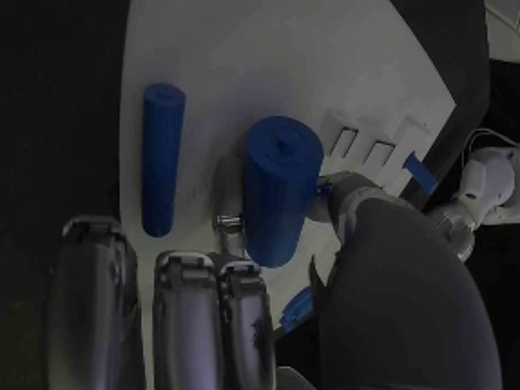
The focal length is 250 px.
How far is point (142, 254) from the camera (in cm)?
12.2
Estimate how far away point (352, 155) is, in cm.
16.0
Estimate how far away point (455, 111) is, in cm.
30.7
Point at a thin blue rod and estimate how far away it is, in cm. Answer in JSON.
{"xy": [163, 156], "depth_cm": 8.2}
